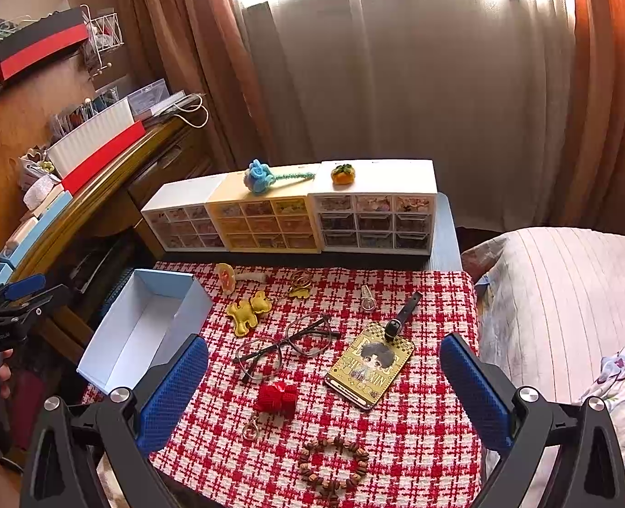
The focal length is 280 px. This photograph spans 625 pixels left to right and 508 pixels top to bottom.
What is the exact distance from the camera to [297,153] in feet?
3.658

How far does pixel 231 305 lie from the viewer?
413mm

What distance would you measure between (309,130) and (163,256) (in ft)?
2.425

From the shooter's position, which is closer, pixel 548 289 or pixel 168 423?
pixel 168 423

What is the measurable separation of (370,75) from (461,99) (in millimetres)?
328

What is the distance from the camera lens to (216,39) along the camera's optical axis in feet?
2.347

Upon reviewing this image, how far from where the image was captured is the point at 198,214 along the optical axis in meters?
0.474

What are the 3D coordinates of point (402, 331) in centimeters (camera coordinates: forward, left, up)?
(33.3, -11.3, -9.8)

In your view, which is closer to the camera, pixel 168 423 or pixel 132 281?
pixel 168 423

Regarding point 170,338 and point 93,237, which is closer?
point 170,338

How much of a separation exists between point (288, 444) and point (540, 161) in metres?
1.135

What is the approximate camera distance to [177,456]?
257mm

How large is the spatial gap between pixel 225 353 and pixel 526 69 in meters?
1.157

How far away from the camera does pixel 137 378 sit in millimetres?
349

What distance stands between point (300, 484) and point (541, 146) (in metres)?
1.154

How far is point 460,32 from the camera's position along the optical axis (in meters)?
0.602

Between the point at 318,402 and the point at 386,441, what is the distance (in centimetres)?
9.1

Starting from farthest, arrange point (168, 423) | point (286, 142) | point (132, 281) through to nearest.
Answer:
point (286, 142) → point (132, 281) → point (168, 423)

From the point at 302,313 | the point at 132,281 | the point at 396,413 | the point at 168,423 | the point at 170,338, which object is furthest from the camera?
the point at 132,281

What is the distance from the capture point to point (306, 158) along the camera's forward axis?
1.117 m

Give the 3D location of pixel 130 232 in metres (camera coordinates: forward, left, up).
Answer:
(0.620, 0.473, 0.056)

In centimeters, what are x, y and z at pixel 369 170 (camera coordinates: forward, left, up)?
(40.2, -8.4, 12.4)

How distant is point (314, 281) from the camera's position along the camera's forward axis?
424 mm
